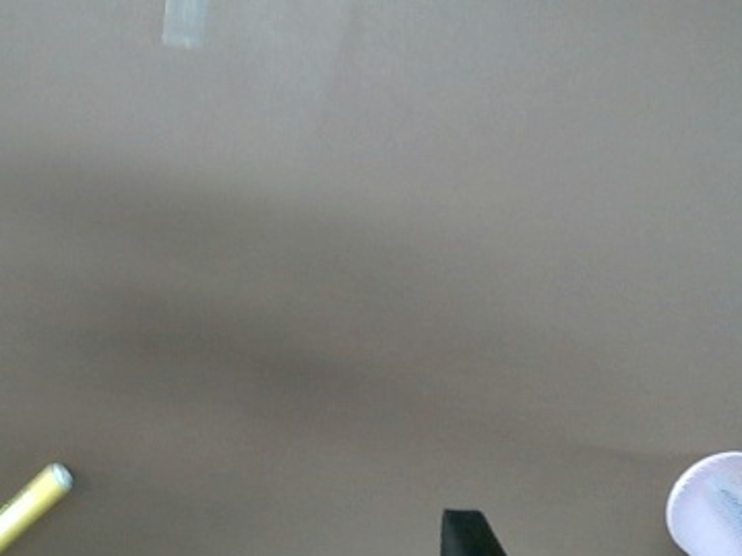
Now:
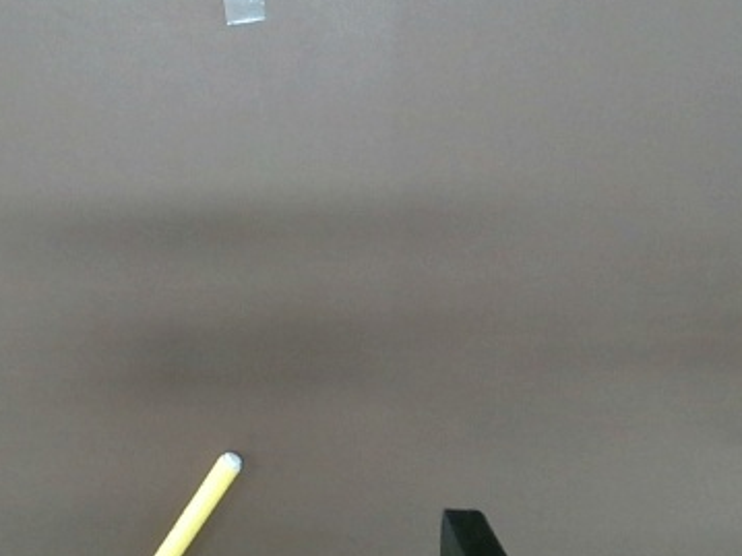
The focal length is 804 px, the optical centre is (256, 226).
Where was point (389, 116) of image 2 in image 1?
[301, 173]
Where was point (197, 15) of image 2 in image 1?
[134, 24]
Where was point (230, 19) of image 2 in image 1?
[166, 37]
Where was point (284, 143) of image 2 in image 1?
[190, 173]
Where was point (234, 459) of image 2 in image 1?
[64, 475]
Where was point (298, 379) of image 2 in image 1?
[149, 410]
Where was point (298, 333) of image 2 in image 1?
[160, 365]
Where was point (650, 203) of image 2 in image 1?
[530, 320]
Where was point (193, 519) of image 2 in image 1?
[8, 526]
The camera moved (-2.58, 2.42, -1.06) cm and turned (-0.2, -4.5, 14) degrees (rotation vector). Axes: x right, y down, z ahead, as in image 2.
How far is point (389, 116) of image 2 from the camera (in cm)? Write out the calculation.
In image 1: (301, 173)
Lens distortion: small
Corrected for the turn = (301, 173) rotated by (0.2, 4.5, -14) degrees = (349, 153)
Parallax in x = 349 - 389 = -40 px
Pixels from centre = 349 - 256 = 93 px
Depth = (focal length * move right - pixels from centre * move ahead) / parallax = (804 * (-2.58) - 93 * (-1.06)) / (-40) = (-2074.32 - (-98.58)) / (-40) = -1975.74 / (-40) = 49.4 cm
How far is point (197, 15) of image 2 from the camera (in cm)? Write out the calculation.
In image 1: (134, 24)
Lens distortion: small
Corrected for the turn = (134, 24) rotated by (0.2, 4.5, -14) degrees = (152, 51)
Parallax in x = 152 - 197 = -45 px
Pixels from centre = 152 - 256 = -104 px
Depth = (focal length * move right - pixels from centre * move ahead) / parallax = (804 * (-2.58) - (-104) * (-1.06)) / (-45) = (-2074.32 - 110.24) / (-45) = -2184.56 / (-45) = 48.5 cm
